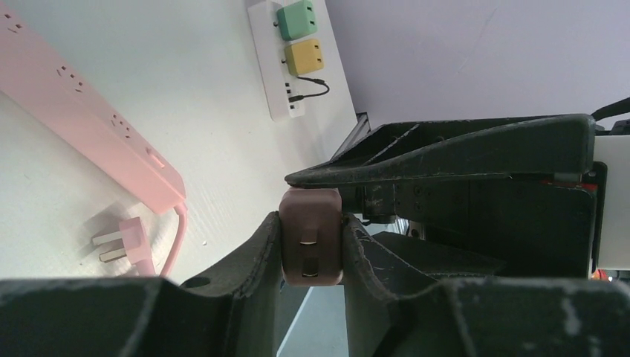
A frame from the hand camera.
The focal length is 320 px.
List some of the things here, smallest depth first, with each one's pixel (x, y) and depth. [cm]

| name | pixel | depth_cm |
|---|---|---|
| pink power strip | [33, 74] | 19.5 |
| pink power plug | [136, 247] | 24.3 |
| green plug | [296, 21] | 42.7 |
| yellow plug | [304, 56] | 44.0 |
| white power strip | [279, 85] | 44.5 |

